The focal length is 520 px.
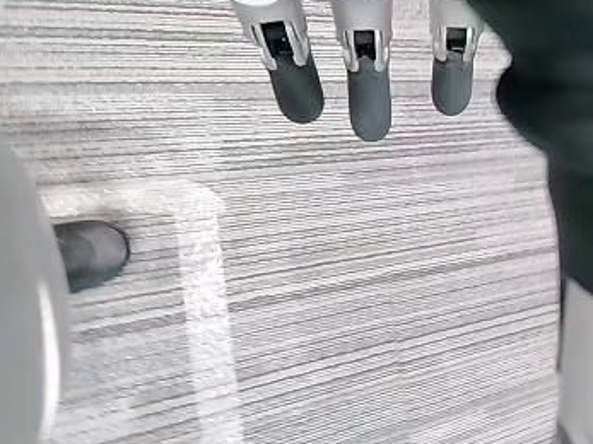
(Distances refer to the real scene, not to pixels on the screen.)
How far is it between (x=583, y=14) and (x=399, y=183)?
577 millimetres

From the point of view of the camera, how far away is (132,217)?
0.548 m

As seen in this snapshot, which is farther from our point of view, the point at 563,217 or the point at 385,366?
the point at 385,366

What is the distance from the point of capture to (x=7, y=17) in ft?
1.680

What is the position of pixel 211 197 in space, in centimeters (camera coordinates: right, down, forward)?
(-8.4, -2.6, 56.2)

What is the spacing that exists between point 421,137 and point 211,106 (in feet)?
0.799

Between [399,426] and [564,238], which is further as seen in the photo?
[399,426]

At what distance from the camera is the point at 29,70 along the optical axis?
1.699ft

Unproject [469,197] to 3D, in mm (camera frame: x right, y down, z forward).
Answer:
(218, -31, 629)

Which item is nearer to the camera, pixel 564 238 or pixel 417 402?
pixel 564 238

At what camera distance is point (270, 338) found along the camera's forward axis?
581 mm

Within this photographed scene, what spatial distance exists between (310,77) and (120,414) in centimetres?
49.2

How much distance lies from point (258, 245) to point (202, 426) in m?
0.191

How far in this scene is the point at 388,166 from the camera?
60.5 centimetres

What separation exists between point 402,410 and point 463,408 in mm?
84

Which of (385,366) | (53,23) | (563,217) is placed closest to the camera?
(563,217)

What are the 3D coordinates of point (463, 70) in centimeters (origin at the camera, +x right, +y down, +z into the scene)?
(5.1, -4.6, 15.0)

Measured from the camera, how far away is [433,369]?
62.2 centimetres

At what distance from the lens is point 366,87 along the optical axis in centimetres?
15.5

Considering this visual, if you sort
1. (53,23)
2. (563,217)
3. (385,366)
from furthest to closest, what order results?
(385,366) → (53,23) → (563,217)

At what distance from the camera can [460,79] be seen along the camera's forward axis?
0.154 metres

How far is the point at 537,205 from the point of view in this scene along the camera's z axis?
65.0 cm

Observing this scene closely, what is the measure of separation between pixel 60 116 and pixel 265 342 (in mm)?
294
